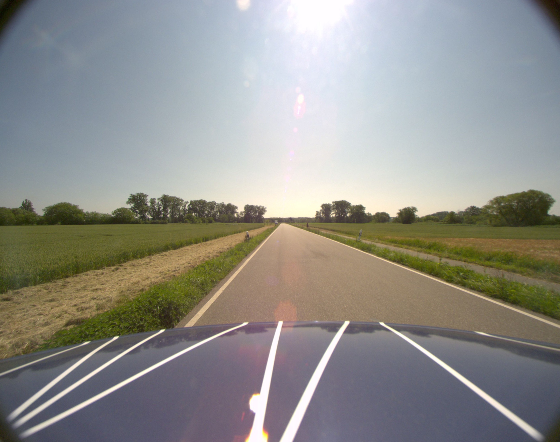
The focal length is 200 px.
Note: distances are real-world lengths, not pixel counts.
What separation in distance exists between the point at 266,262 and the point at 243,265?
0.95 m

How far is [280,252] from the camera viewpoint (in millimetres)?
10678

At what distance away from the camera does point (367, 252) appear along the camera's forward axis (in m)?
10.3

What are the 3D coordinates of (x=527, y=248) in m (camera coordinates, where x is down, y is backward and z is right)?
(1.60, -12.38, 15.50)

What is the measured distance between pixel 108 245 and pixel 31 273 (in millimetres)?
8849

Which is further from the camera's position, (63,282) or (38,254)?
(38,254)

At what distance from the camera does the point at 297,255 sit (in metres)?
9.49

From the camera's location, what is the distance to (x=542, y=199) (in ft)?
248

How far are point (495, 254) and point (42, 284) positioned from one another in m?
18.0

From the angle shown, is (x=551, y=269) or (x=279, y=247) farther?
(x=279, y=247)

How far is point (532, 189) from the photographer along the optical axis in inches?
3104

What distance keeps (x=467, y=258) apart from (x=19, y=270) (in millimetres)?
18477

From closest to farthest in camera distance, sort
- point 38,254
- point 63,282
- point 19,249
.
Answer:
point 63,282 < point 38,254 < point 19,249

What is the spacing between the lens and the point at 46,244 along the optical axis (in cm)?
1573

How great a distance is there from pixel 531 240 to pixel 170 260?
31.2 m

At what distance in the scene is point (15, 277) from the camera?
6.10 meters

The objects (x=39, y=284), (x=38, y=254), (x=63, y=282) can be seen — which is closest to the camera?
(x=39, y=284)

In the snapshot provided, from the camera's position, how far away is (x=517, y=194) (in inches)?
3146

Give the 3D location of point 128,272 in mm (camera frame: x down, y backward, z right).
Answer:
(2236, -9017, -6986)

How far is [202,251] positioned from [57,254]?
7584mm

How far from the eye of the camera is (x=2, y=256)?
35.3 feet

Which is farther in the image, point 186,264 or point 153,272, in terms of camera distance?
point 186,264

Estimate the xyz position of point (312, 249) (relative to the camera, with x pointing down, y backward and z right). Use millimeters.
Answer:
(1529, -11530, 1838)
